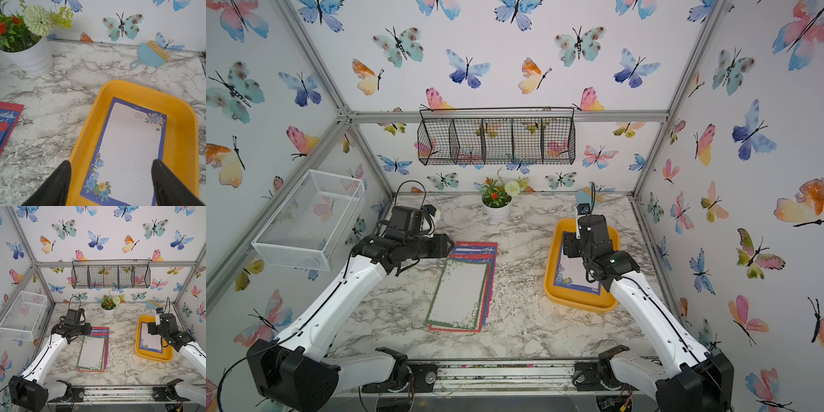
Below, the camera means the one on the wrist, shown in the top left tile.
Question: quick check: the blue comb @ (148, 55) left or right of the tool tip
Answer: right

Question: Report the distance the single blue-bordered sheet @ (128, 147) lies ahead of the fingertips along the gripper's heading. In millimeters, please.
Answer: 161mm

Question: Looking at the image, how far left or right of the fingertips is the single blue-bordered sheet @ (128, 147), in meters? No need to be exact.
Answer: 0.05m right

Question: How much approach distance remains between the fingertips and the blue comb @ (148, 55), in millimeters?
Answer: 411mm

